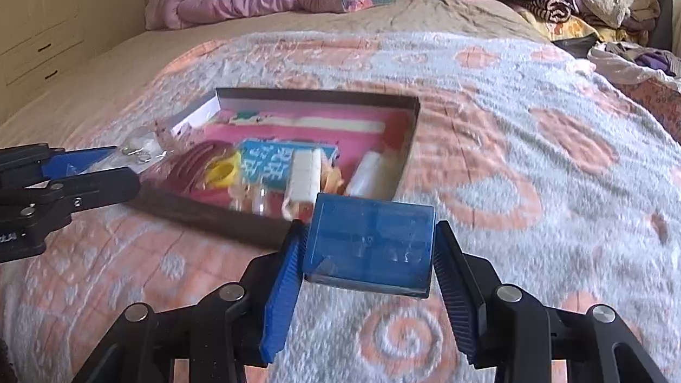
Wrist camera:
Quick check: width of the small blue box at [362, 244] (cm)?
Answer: 4.0
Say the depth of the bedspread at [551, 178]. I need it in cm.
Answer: 29.9
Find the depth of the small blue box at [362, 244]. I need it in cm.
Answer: 10.2
